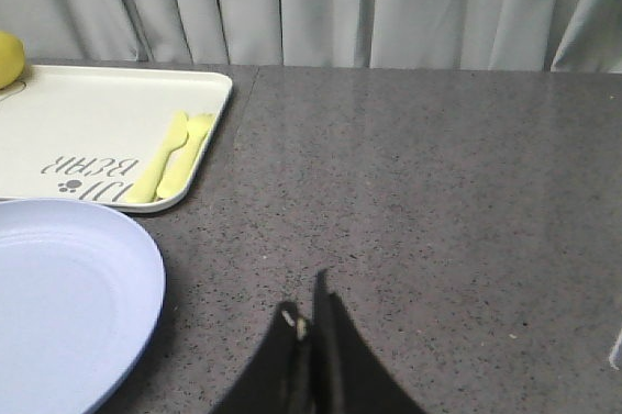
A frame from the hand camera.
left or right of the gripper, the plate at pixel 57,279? left
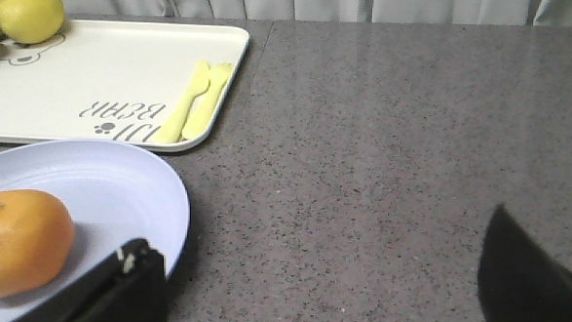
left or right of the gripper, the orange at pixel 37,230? left
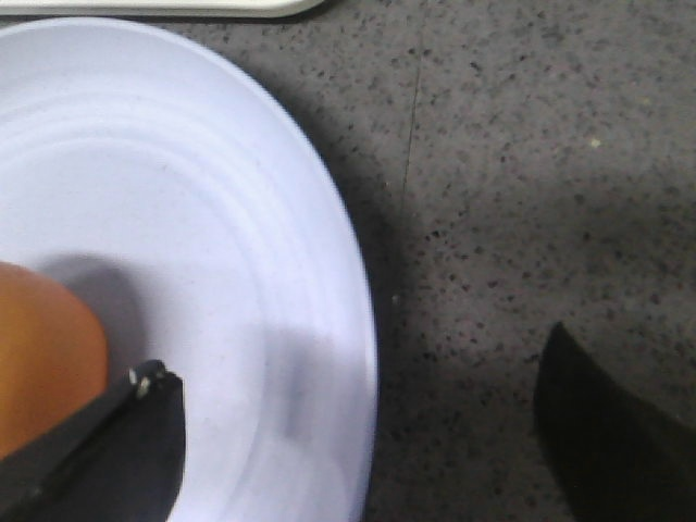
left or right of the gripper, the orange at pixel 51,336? left
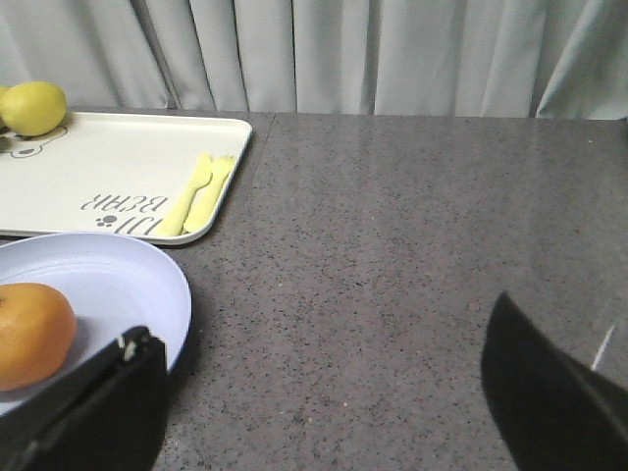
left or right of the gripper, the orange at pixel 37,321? left
